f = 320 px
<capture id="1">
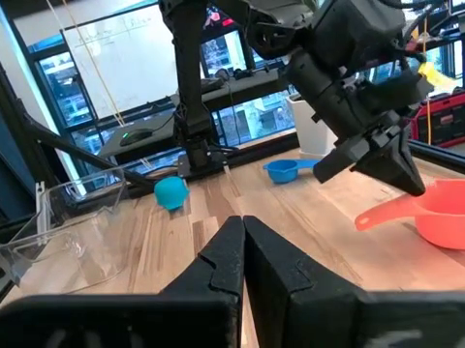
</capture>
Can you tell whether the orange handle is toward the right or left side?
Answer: Right.
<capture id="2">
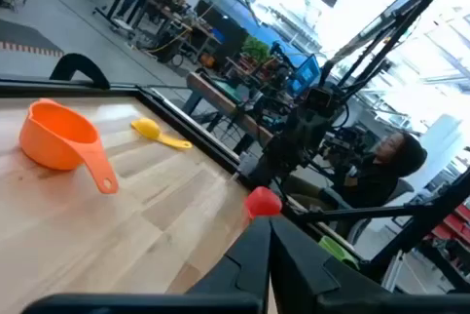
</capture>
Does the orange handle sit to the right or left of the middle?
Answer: Left.
